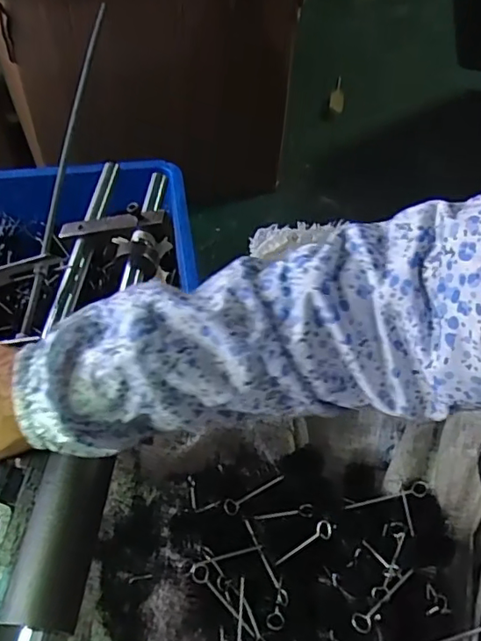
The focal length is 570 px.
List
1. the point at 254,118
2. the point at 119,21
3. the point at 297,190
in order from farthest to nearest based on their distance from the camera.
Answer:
the point at 297,190, the point at 254,118, the point at 119,21

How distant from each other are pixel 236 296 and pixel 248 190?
3.968 ft

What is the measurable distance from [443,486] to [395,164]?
1.49 metres

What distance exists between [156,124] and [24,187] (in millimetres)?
470

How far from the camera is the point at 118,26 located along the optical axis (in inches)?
41.35

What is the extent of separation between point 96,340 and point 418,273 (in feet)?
0.59

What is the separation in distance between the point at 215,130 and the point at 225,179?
146 mm

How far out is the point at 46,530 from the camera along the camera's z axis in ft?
1.02

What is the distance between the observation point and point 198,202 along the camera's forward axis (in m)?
1.44

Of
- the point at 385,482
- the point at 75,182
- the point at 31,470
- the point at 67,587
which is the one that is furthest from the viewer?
the point at 75,182

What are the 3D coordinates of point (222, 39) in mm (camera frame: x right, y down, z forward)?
(-36, -554, 1122)

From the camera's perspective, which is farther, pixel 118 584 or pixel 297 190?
pixel 297 190

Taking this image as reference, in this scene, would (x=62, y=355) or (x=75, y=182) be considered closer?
(x=62, y=355)

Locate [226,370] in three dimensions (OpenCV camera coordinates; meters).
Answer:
(-0.007, 0.027, 0.307)

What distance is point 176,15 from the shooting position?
1.06 metres

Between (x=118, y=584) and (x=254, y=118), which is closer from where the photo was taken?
(x=118, y=584)

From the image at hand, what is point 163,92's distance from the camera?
1189 millimetres

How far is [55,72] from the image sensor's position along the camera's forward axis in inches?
43.81

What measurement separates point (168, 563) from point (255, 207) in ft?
3.90

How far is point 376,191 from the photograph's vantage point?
65.76 inches

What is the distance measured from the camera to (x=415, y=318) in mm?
273

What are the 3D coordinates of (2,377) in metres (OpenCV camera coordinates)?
(-0.139, 0.033, 0.330)

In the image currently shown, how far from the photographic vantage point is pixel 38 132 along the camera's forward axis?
4.028 ft
